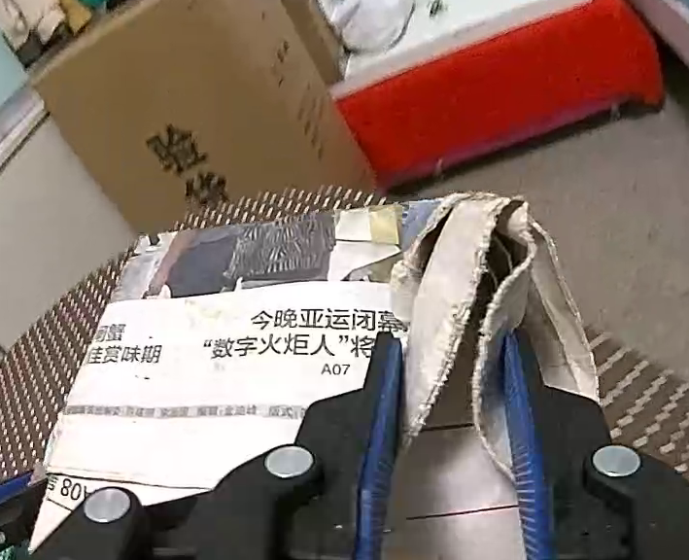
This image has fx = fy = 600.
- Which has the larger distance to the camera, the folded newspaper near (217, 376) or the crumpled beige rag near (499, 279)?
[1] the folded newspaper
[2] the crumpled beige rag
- [1] the folded newspaper
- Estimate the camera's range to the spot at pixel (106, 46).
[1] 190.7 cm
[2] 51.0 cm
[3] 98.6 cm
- [3] 98.6 cm
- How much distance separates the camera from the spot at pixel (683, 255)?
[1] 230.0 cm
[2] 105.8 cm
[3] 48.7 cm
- [2] 105.8 cm
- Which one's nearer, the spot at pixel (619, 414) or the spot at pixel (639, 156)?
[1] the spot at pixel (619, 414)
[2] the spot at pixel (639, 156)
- [1] the spot at pixel (619, 414)
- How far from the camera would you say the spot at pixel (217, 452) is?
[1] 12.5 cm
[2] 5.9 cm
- [1] 12.5 cm
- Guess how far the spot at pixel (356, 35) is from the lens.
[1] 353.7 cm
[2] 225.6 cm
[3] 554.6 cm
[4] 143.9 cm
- [4] 143.9 cm
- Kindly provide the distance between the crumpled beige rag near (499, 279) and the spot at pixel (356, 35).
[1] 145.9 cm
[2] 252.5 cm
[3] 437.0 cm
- [1] 145.9 cm
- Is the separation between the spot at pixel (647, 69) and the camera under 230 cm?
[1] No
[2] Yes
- [2] Yes
